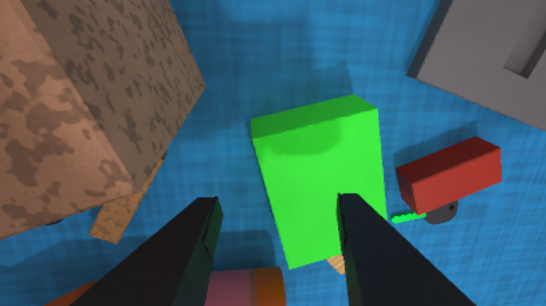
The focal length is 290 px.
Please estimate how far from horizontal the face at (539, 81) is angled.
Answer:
0 deg
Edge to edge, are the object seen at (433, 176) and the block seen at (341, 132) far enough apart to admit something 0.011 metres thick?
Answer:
yes
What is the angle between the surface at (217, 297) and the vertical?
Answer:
11 deg
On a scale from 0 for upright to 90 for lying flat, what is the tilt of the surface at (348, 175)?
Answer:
90 deg
